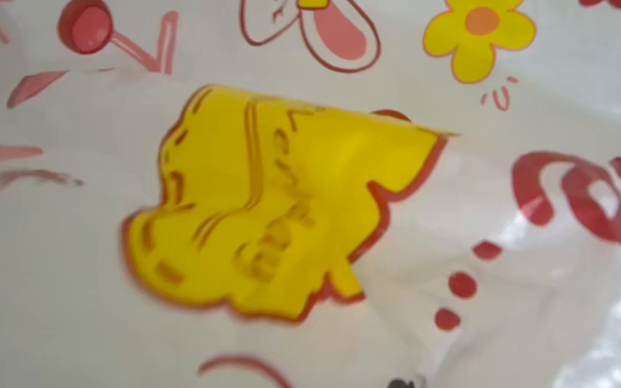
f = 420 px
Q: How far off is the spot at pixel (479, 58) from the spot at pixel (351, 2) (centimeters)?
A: roughly 6.0 centimeters
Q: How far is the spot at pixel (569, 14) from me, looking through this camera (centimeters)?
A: Maybe 12.1 centimeters.
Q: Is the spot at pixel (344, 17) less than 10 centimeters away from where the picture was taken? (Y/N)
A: N.
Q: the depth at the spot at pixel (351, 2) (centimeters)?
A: Approximately 16.8 centimeters.
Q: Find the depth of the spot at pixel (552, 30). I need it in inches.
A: The depth is 4.9 inches.
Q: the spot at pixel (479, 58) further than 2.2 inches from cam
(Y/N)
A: Y.
